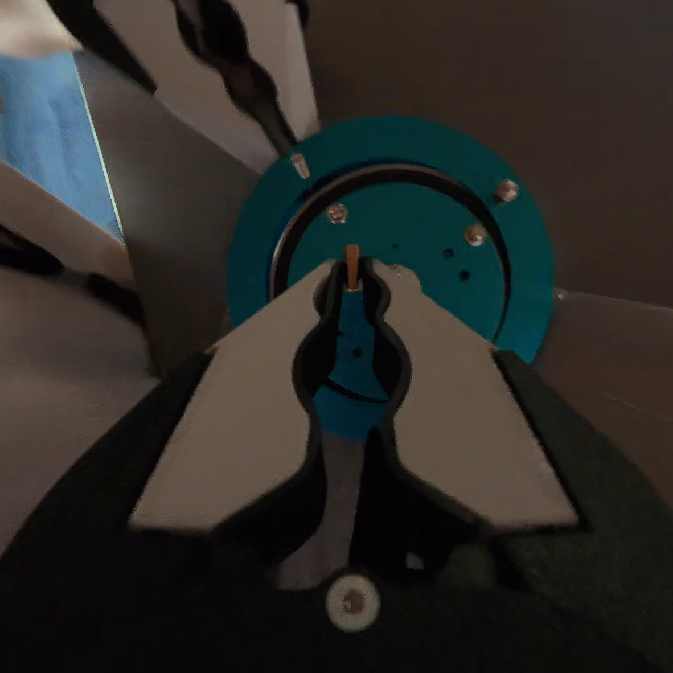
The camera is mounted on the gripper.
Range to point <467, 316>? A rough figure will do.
approx. 7 inches
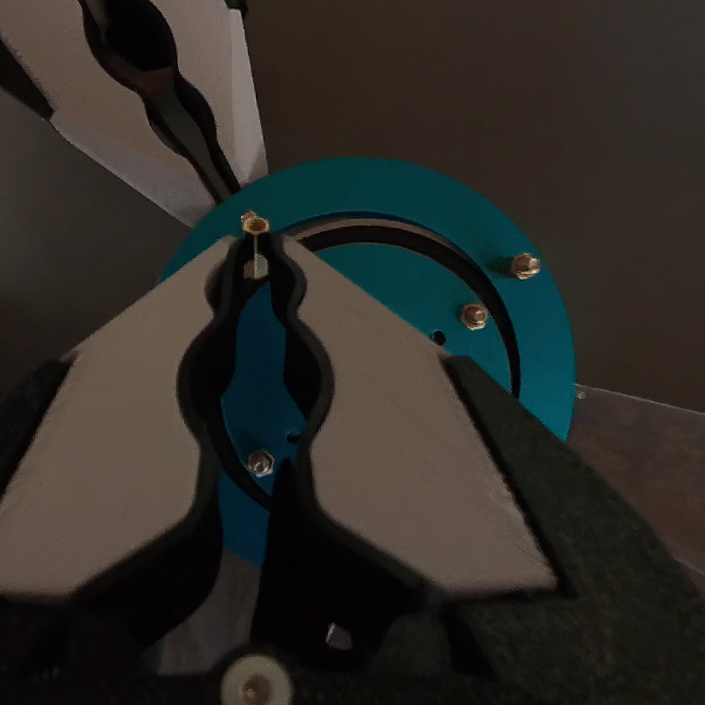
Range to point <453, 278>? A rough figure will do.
approx. 7 inches
